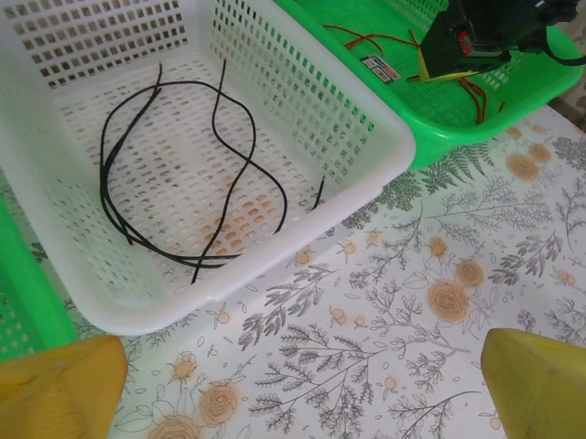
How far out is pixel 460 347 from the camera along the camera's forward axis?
1.028 ft

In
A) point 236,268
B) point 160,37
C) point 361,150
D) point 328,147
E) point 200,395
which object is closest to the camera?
point 236,268

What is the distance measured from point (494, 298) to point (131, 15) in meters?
0.478

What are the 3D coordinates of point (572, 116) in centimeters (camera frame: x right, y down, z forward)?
(41.6, -15.6, 53.1)

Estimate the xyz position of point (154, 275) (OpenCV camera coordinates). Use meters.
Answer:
(-0.121, 0.048, 0.304)

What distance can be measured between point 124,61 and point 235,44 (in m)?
0.131

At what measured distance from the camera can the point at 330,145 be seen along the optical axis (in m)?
0.350

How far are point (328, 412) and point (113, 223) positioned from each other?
0.239 m

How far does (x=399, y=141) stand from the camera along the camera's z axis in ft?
0.924

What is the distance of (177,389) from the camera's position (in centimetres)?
27.1

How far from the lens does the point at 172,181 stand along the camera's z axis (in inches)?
13.90

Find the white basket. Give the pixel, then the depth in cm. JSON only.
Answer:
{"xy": [366, 120], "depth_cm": 30.6}

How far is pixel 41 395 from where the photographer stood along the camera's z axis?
6.7cm

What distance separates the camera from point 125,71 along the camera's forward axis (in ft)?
1.353

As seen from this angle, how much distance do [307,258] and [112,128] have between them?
24.7 centimetres

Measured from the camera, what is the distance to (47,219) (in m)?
0.214

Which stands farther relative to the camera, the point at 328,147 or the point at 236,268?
the point at 328,147

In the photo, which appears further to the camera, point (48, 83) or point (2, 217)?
point (48, 83)

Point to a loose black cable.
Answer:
(246, 161)
